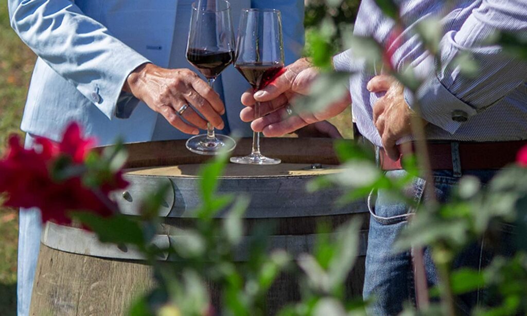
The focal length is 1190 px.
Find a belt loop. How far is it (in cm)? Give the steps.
Location: (456, 159)
Opposite edges: (454, 141), (457, 177)
Size in the image = sqrt((457 - 454)**2 + (177 - 141)**2) = 36 px
Physical size ~ 5.4 cm
Depth = focal length * physical size / size in the image = 1190 * 5.4 / 36 = 178.5 cm
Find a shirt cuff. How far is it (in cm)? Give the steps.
Location: (440, 105)
Opposite edges: (405, 88), (466, 120)
Size in the image = sqrt((466 - 405)**2 + (120 - 88)**2) = 69 px
Physical size ~ 10.3 cm
Depth = focal length * physical size / size in the image = 1190 * 10.3 / 69 = 177.6 cm
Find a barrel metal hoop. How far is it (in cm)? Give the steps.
Location: (165, 241)
Opposite edges: (41, 239), (365, 246)
Size in the image = sqrt((365 - 41)**2 + (246 - 239)**2) = 324 px
Physical size ~ 55.3 cm
Depth = focal length * physical size / size in the image = 1190 * 55.3 / 324 = 203.1 cm
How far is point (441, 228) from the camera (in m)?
1.13
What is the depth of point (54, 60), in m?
2.41
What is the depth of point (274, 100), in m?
2.34
